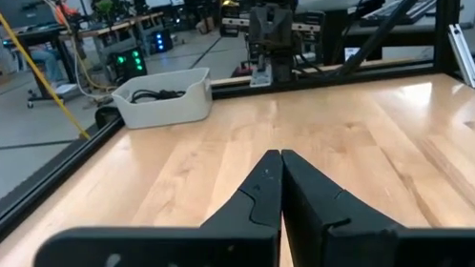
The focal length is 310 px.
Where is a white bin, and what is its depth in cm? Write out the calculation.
Location: (187, 108)
Edge pixels: (116, 105), (210, 92)
Size in pixels = sqrt((210 - 116)^2 + (105 - 92)^2) = 95 px
True size ≈ 19.4 cm
Distance from the camera = focal length * true size / size in pixels = 310 * 19.4 / 95 = 63.3 cm
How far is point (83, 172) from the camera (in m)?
0.506
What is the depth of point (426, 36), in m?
0.874
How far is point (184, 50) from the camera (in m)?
5.506
